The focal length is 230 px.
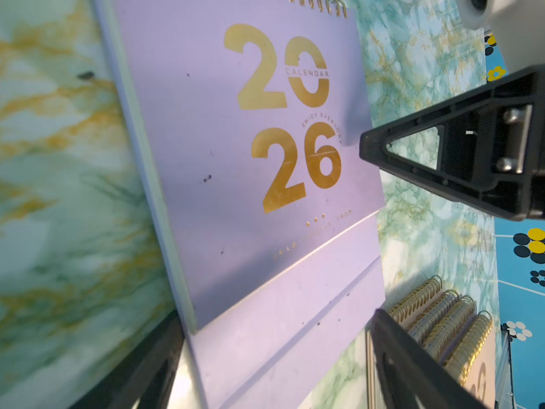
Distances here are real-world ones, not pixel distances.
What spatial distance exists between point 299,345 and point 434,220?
250 mm

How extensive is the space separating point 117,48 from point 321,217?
0.403 feet

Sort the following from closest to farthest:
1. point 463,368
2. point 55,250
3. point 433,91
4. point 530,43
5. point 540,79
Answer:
point 55,250
point 540,79
point 530,43
point 463,368
point 433,91

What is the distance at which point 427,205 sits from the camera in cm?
27.9

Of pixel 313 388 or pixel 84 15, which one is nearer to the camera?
pixel 84 15

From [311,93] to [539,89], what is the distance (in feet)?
0.345

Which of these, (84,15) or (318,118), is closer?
(84,15)

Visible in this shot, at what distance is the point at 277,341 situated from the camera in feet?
0.423

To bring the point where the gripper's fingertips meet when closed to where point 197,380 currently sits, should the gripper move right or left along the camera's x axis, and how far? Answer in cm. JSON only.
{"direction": "left", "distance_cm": 3.4}

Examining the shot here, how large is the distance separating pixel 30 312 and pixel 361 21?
0.848 feet

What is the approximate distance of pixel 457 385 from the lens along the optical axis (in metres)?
0.063

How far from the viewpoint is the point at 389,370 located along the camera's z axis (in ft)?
0.279

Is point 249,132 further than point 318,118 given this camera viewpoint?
No

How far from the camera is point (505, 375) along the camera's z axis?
1.898 feet

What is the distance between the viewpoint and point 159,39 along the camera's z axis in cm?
8.5

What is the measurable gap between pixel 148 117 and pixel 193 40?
36 millimetres

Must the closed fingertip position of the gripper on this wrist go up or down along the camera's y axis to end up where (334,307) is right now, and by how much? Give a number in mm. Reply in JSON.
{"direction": "down", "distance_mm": 21}

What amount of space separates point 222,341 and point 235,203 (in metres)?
0.060

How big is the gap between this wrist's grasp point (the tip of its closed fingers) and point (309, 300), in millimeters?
51

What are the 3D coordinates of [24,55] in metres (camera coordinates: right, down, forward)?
(-0.077, -0.043, 0.069)

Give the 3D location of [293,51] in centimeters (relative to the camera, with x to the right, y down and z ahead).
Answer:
(1.2, -8.2, 12.7)

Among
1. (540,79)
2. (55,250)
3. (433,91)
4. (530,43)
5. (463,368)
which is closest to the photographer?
(55,250)

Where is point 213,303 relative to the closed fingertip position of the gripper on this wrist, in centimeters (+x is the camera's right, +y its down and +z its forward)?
(-2.6, -0.5, 0.4)

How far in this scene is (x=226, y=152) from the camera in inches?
4.02

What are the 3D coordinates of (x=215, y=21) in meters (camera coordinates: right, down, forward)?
(-0.025, -0.075, 0.097)

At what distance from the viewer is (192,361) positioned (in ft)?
0.344

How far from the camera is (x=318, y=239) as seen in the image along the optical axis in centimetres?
14.3
